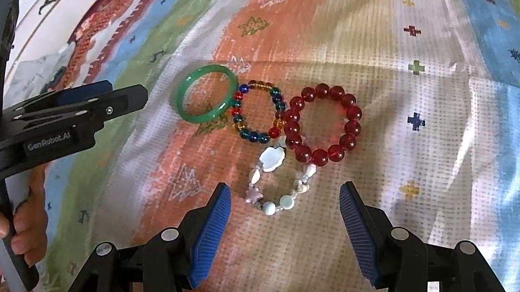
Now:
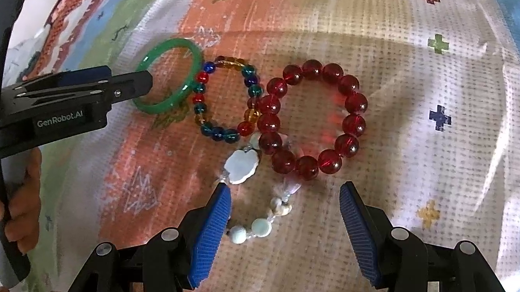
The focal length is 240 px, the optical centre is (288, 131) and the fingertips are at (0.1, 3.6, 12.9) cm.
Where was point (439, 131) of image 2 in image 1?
[415, 130]
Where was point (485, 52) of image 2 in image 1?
[454, 70]
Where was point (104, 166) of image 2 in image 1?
[150, 164]
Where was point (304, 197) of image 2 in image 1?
[318, 179]
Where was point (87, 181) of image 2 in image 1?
[131, 177]
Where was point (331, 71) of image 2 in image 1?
[336, 91]
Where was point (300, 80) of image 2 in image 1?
[314, 98]
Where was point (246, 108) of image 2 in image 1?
[274, 118]
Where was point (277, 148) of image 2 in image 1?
[298, 144]
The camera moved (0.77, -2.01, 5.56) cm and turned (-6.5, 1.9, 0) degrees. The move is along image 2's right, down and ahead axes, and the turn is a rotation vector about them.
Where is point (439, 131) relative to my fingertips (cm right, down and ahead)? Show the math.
Match in image 1: (415, 130)
Lens distortion: too large to triangulate
Depth by eye ≈ 12.2 cm
Right of the camera ≈ 8.9 cm
Down from the camera ≈ 0.0 cm
From the fingertips = (right, down, depth) − fingertips = (8.9, 0.0, 12.2) − (0.1, 3.6, 12.9) = (8.8, -3.6, -0.7) cm
Between the fingers? no
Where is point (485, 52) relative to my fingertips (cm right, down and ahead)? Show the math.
Match in image 1: (454, 70)
Lens distortion: too large to triangulate
Depth by eye ≈ 12.7 cm
Right of the camera ≈ 14.7 cm
Down from the camera ≈ -5.9 cm
From the fingertips = (right, down, depth) − fingertips = (14.7, -5.9, 12.7) − (0.1, 3.6, 12.9) = (14.6, -9.5, -0.2) cm
Between the fingers? no
